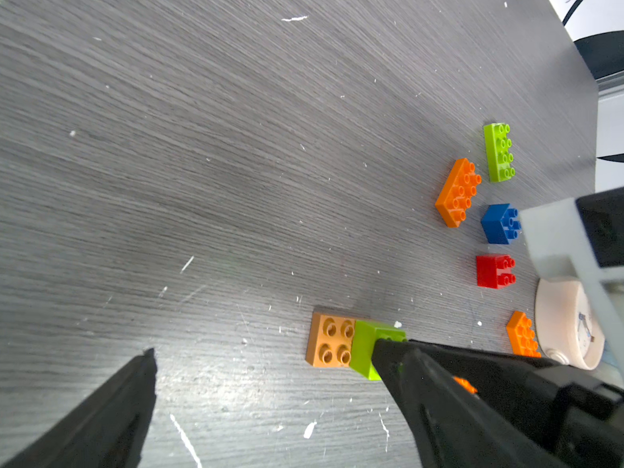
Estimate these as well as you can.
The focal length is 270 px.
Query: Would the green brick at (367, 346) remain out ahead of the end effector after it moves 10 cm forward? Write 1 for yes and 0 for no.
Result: 0
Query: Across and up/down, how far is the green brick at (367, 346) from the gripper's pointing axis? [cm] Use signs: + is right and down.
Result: [6.2, 6.1]
